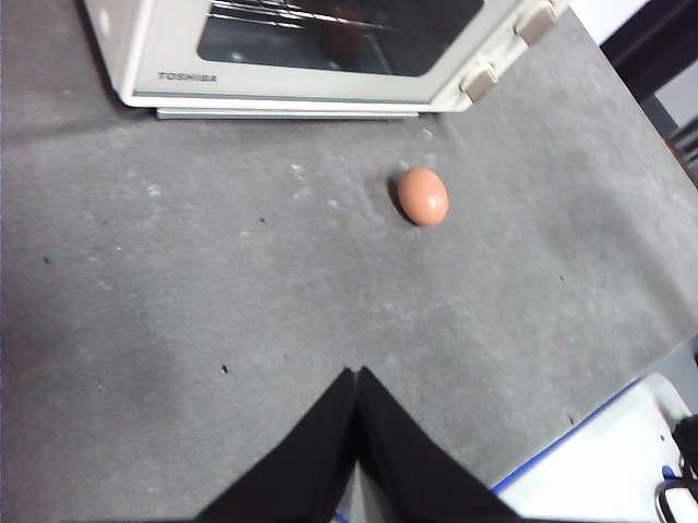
The left/right displacement of the egg near <422, 195> relative to the tool tip is 5.9 centimetres right.
Moving straight along its axis, the tool tip reaches the level of the egg near <422, 195> after 34.0 centimetres.
